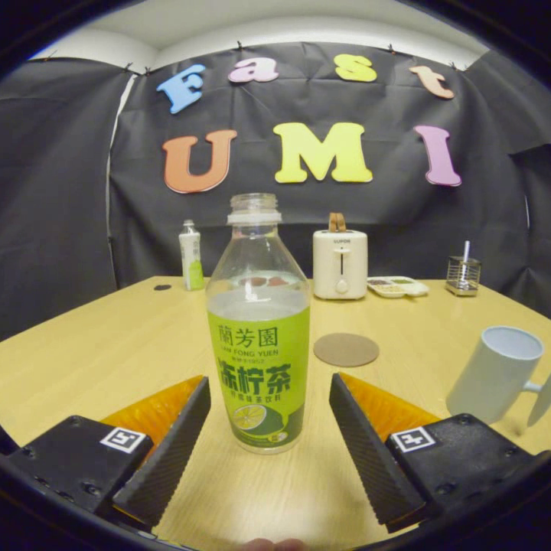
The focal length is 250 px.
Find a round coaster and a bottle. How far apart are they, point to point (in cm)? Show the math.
Round coaster: at (343, 349), depth ≈ 31.4 cm
Bottle: at (257, 289), depth ≈ 11.5 cm
Gap in the image plane ≈ 14.4 cm
Depth gap = 31.4 − 11.5 = 19.9 cm
Total distance = √(gap in the image plane² + depth gap²) = √(14.4² + 19.9²) = 24.6 cm
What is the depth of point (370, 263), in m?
0.788
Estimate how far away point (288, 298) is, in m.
0.117
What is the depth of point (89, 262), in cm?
77.1
